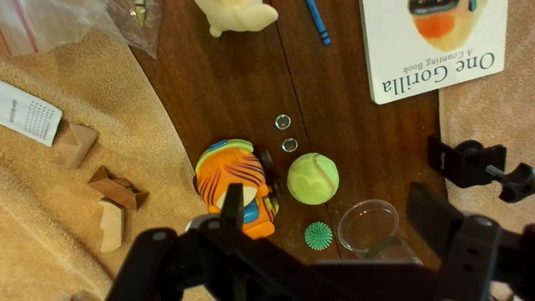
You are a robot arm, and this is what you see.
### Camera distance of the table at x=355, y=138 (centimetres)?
Depth: 40.1cm.

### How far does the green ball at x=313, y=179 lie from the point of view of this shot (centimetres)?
Roughly 34.9cm from the viewpoint.

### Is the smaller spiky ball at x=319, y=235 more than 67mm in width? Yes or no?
No.

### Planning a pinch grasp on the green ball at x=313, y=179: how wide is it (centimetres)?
roughly 6.1cm

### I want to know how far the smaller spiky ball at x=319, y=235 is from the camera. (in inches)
It's about 16.5in away.

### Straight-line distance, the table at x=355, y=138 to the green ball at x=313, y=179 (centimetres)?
9.5cm or so.

